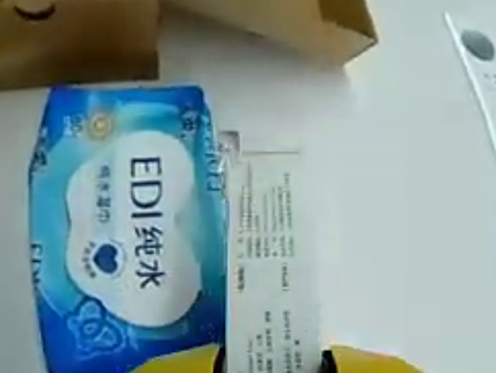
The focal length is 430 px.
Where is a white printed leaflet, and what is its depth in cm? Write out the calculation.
Pixel: (271, 292)
Opposite edges: (227, 318), (319, 316)
Apparent size = sqrt((319 - 227)^2 + (318 - 316)^2) = 92 px
Real size: about 2.5 cm
Depth = focal length * real size / apparent size = 430 * 2.5 / 92 = 11.7 cm
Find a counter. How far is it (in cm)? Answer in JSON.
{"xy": [439, 189], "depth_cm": 31.7}
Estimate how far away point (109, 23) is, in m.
0.241
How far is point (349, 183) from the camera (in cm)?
30.5
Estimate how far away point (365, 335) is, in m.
0.262
